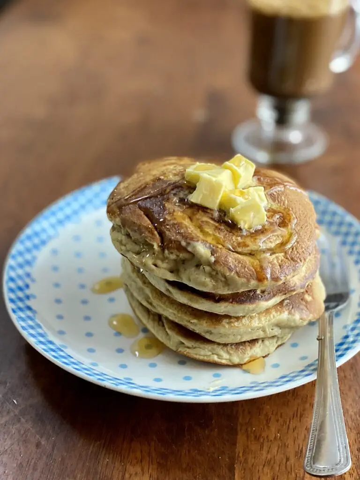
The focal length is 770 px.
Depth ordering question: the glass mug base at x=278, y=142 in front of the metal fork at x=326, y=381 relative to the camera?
No
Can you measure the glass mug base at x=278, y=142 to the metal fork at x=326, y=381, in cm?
Approx. 32.0 cm
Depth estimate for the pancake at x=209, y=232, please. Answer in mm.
Approx. 379 mm
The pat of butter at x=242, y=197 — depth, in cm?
Approx. 38.7 cm
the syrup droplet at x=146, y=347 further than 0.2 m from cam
Yes
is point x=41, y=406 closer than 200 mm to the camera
No
